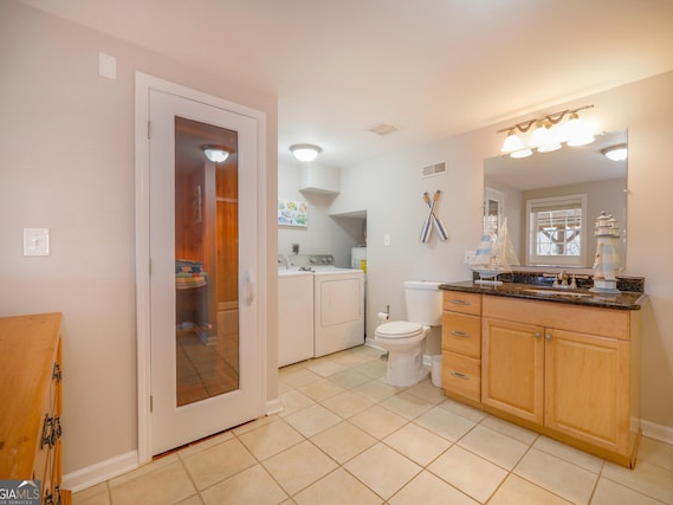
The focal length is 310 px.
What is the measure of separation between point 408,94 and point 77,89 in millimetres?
1894

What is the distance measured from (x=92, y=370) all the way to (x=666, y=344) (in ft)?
10.7

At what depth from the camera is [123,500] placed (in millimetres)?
1447

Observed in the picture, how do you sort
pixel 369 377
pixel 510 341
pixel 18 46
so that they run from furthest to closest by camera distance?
pixel 369 377 > pixel 510 341 > pixel 18 46

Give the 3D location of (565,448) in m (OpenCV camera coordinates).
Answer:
(1.34, 1.15, 1.75)

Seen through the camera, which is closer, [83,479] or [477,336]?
[83,479]

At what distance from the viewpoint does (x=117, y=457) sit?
5.34 ft

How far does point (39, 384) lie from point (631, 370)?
94.2 inches

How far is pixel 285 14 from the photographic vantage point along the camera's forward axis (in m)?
1.44

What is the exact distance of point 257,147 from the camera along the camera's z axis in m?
2.10

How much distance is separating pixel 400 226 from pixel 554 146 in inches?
59.3

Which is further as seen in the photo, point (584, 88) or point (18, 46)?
point (584, 88)

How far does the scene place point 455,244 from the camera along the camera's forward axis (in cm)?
284

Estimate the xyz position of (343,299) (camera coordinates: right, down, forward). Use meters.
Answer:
(0.09, 0.53, 3.42)

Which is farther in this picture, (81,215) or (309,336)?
(309,336)

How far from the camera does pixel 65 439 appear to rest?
1515mm

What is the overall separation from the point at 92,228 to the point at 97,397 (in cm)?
86

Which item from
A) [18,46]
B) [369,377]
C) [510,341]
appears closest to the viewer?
[18,46]

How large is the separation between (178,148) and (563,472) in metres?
2.77

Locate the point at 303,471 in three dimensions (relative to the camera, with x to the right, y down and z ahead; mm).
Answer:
(-171, 1151, 1612)

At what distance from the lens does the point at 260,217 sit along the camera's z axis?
6.90 feet

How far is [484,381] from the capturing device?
210 cm

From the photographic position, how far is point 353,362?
312 cm
